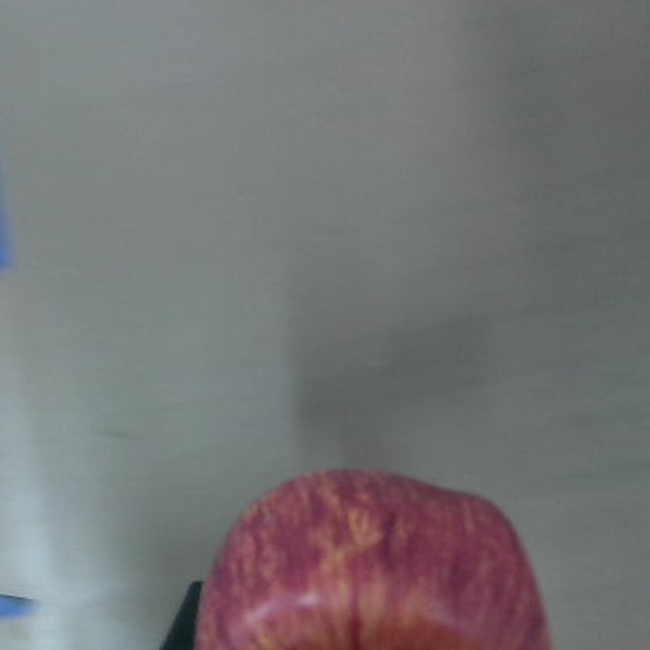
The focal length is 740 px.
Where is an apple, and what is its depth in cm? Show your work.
Pixel: (371, 622)
Endpoints: (198, 617), (544, 617)
Span in pixels = 544 - 198 = 346 px
Actual span ~ 5.3 cm
Distance = focal length * actual span / span in pixels = 740 * 5.3 / 346 = 11.3 cm
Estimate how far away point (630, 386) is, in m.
0.24
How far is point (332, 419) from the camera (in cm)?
24.8
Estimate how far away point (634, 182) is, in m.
0.24
